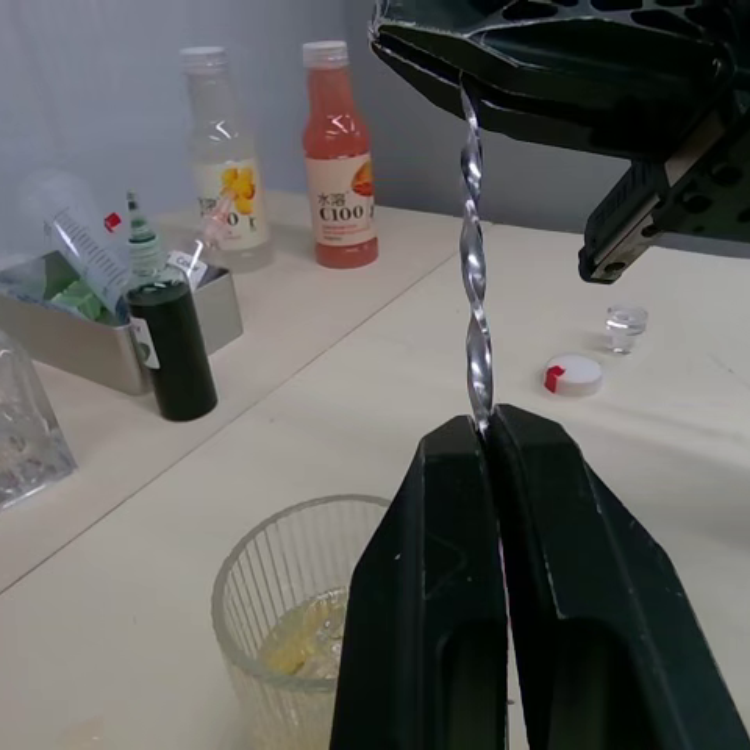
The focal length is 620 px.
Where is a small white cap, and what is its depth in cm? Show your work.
Pixel: (322, 55)
Opposite edges: (303, 54), (347, 54)
Span in the image = 347 − 303 = 44 px
Actual span ≈ 3.8 cm
Depth = focal length × actual span ÷ span in the image = 620 × 3.8 ÷ 44 = 53.5 cm
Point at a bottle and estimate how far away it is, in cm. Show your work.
Pixel: (336, 136)
Opposite edges: (326, 42), (348, 268)
Span in the image = √((348 − 326)² + (268 − 42)²) = 227 px
Actual span ≈ 19.8 cm
Depth = focal length × actual span ÷ span in the image = 620 × 19.8 ÷ 227 = 54.1 cm
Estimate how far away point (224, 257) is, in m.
0.587
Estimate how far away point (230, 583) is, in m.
0.180
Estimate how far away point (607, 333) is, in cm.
47.8
